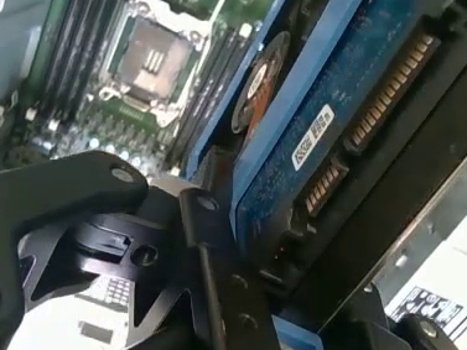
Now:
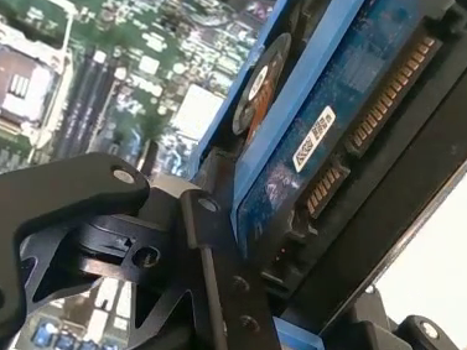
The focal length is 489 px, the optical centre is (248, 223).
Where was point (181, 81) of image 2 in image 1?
hidden
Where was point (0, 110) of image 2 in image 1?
[130, 87]
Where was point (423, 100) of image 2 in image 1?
moved
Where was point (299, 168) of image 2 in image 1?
moved
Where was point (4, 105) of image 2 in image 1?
[135, 82]
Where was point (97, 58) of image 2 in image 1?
[242, 32]
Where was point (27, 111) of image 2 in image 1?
[158, 88]
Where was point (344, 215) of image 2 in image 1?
moved
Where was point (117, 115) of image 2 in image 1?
hidden
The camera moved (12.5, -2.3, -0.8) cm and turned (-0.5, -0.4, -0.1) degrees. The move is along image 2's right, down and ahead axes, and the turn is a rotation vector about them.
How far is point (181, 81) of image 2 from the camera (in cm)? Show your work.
Match in image 1: hidden, so can't triangulate
Estimated depth ~ 43.5 cm
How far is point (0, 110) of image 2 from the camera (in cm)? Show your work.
Match in image 1: (130, 87)
Lens distortion: small
Without the rotation = (130, 87) rotated by (0.5, 0.4, 0.1) degrees = (134, 82)
Disparity in x = 134 - 0 = 134 px
Pixels from centre = 134 - 248 = -114 px
Depth = (focal length * move right - pixels from centre * move ahead) / disparity = (489 * 12.5 - (-114) * (-0.8)) / 134 = (6112.5 - 91.2) / 134 = 6021.3 / 134 = 44.9 cm
